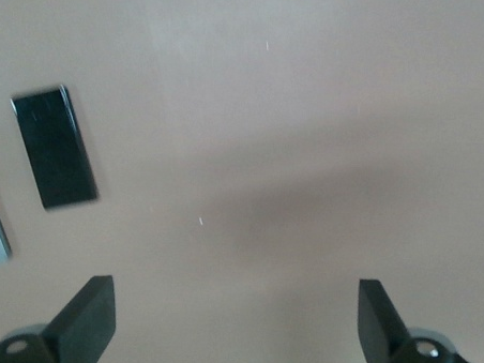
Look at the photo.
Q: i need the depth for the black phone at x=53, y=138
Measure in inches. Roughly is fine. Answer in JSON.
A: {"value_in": 21}
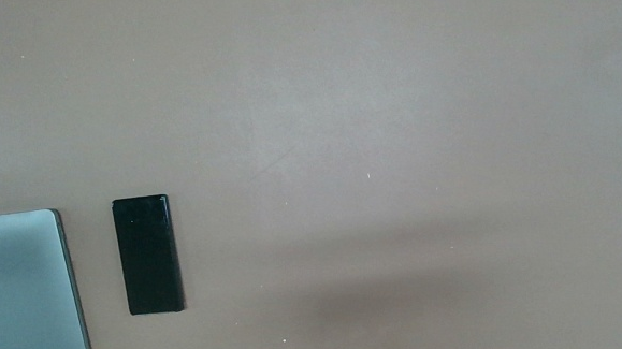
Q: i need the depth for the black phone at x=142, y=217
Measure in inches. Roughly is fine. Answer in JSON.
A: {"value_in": 21}
